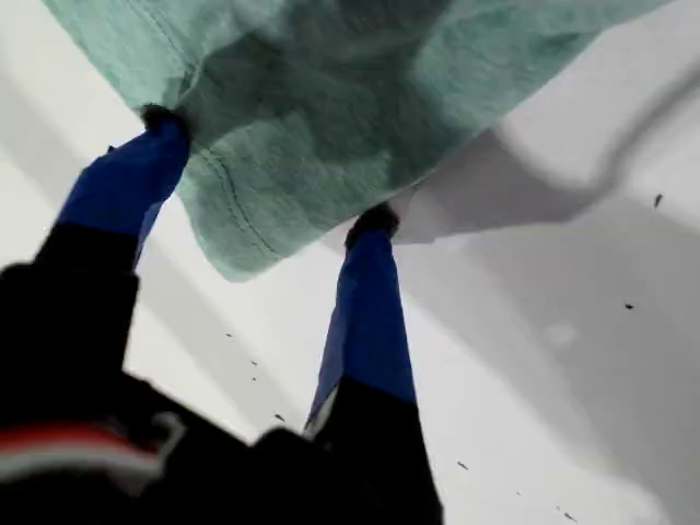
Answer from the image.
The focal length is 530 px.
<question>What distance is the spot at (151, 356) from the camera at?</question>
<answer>It's about 23.6 centimeters away.</answer>
